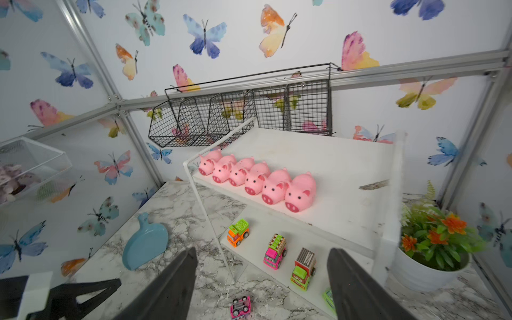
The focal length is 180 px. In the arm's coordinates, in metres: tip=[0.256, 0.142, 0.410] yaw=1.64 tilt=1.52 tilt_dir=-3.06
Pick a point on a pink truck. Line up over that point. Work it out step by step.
Pink truck: at (240, 306)
Where the gripper would land: below the image
Error right in the image ≈ -0.109 m
Error up in the image ≈ 0.156 m
Image right, in the arm's axes = (cos(yaw), sin(yaw)) = (cos(1.64), sin(1.64)) = (-0.069, 0.998)
Image up, in the arm's axes = (-sin(yaw), cos(yaw)) = (-0.998, -0.069)
Move = error right × image right + error up × image up = -0.109 × (-0.069, 0.998) + 0.156 × (-0.998, -0.069) = (-0.148, -0.120) m
Target = tip + move = (0.256, 0.142) + (-0.148, -0.120) = (0.108, 0.022) m
Length of the move = √((-0.148)² + (-0.120)²) = 0.191 m
Lined up to begin with (within 0.02 m)? 0.191 ≥ 0.02, so no
